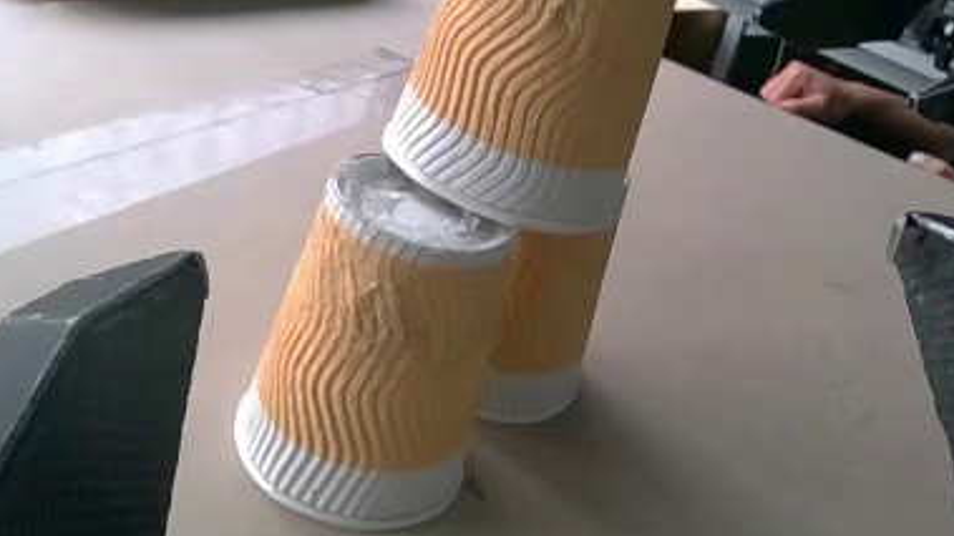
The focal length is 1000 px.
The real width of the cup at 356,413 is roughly 5.7 cm.
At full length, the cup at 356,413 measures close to 9.0 cm.
